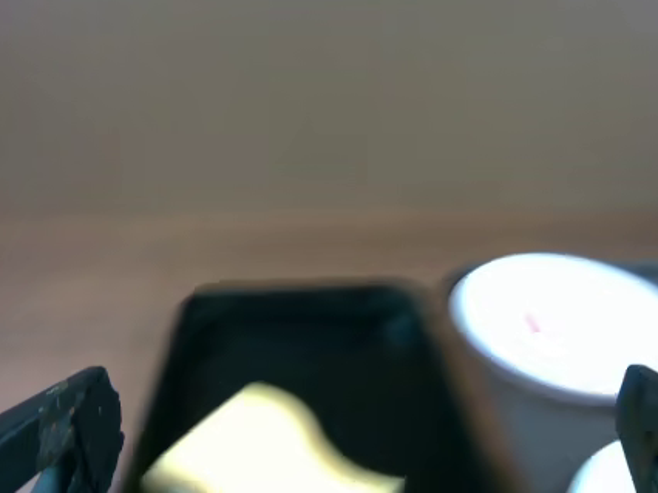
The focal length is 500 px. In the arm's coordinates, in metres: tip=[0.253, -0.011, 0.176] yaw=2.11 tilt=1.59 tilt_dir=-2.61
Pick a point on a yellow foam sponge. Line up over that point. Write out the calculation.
Yellow foam sponge: pixel (255, 448)
Going straight down, the gripper lands: below the image
Gap right in the image ≈ -0.052 m
Gap up in the image ≈ 0.116 m
Image right, in the arm's axes = (cos(yaw), sin(yaw)) = (cos(2.11), sin(2.11)) = (-0.513, 0.858)
Image up, in the arm's axes = (-sin(yaw), cos(yaw)) = (-0.858, -0.513)
Move = gap right × image right + gap up × image up = -0.052 × (-0.513, 0.858) + 0.116 × (-0.858, -0.513) = (-0.073, -0.104) m
New position = tip + move = (0.253, -0.011) + (-0.073, -0.104) = (0.180, -0.115) m
Distance to move = √((-0.073)² + (-0.104)²) = 0.127 m
Lined up before moving (within 0.02 m)? 0.127 ≥ 0.02, so no
